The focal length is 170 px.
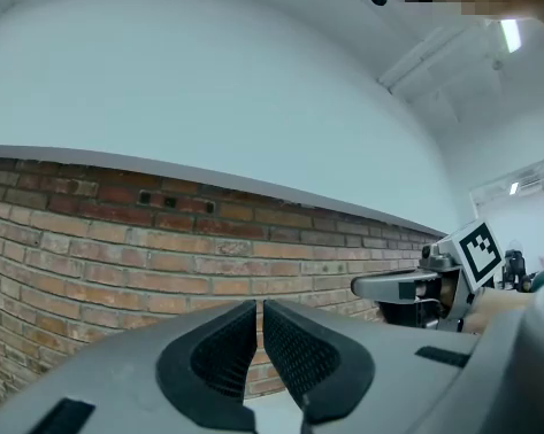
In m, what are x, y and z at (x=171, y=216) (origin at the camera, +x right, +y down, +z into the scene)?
(-0.282, -0.002, 0.443)

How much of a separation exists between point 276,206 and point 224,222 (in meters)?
0.19

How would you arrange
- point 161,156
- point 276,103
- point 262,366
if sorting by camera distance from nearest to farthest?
1. point 161,156
2. point 262,366
3. point 276,103

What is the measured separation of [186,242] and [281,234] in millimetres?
303

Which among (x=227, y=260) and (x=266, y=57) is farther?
(x=266, y=57)

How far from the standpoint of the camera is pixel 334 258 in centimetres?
67.1

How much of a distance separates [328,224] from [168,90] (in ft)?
2.37

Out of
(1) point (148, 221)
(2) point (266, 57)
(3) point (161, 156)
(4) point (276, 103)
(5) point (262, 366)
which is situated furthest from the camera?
(2) point (266, 57)

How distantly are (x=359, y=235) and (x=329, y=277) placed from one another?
26.6 cm

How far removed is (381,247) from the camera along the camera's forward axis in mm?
839

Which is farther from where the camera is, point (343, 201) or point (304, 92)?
point (304, 92)

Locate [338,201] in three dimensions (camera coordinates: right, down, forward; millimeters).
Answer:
(223, -52, 568)

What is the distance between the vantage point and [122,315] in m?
0.32

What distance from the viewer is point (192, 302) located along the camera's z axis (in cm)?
41.7

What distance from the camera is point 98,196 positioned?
13.85 inches

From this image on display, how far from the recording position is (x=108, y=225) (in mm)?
355

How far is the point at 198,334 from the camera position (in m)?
0.06

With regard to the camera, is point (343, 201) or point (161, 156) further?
point (343, 201)

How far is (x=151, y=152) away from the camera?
0.33 m

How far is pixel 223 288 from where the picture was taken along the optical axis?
465mm

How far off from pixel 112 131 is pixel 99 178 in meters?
0.17

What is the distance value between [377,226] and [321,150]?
0.56 metres

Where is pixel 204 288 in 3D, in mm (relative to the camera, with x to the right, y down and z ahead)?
(-186, 202, 440)
